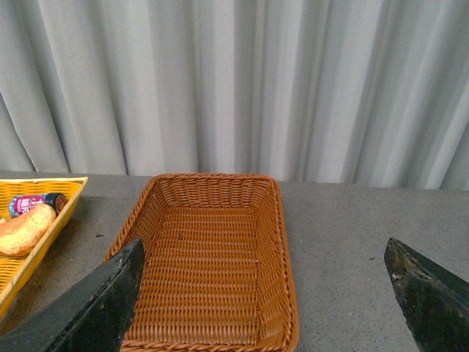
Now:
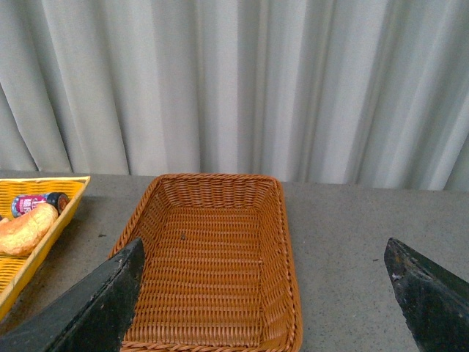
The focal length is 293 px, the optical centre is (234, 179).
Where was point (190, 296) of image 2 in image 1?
[187, 295]
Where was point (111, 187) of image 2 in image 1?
[109, 187]
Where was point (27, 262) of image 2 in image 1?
[26, 263]
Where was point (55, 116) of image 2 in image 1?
[52, 117]
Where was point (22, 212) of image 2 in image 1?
[20, 212]
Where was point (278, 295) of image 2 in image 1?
[275, 294]
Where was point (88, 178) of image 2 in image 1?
[85, 179]
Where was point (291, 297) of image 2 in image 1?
[287, 295]
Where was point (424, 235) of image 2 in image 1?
[420, 234]
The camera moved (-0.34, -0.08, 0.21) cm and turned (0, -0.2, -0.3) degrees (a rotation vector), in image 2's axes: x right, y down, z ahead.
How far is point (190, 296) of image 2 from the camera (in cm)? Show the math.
Match in image 1: (187, 295)
Lens distortion: small
Without the rotation = (187, 295) rotated by (0, 0.2, 0.3) degrees = (187, 295)
Parallax in x = 187 - 190 = -3 px, too small to triangulate
Estimated depth ≈ 39.3 cm
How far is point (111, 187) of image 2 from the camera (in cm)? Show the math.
Match in image 1: (109, 187)
Lens distortion: small
Without the rotation = (109, 187) rotated by (0, 0.2, 0.3) degrees = (110, 186)
Parallax in x = 110 - 111 = -1 px, too small to triangulate
Estimated depth ≈ 66.1 cm
